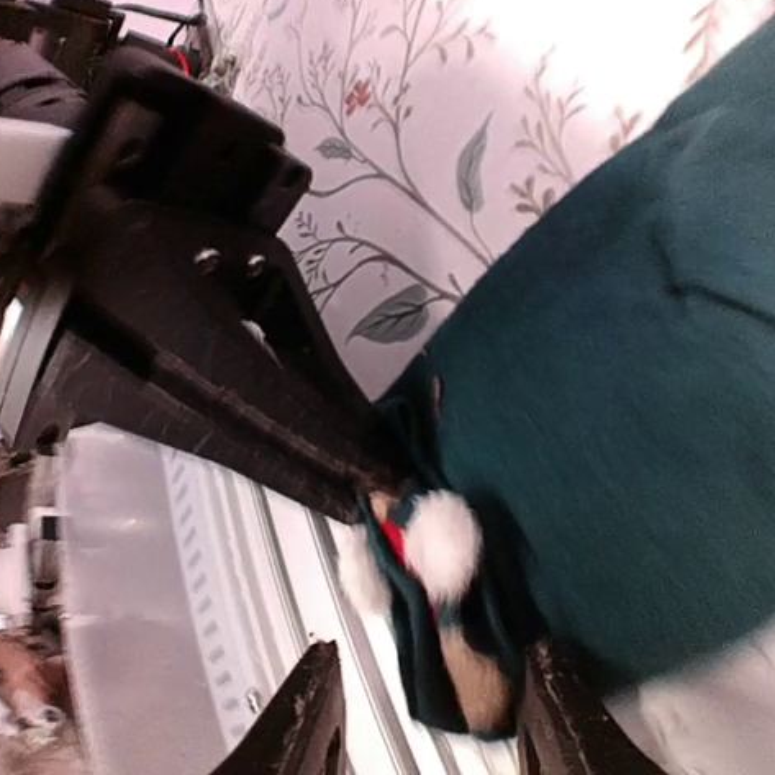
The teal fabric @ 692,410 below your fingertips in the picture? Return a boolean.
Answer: false
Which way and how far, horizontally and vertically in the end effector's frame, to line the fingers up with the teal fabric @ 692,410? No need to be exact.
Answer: right 4 cm, then up 5 cm
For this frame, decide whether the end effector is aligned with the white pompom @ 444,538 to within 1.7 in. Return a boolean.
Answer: true
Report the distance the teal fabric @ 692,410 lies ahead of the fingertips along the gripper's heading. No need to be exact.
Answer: approximately 1 cm
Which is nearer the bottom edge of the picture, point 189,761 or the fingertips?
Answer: point 189,761
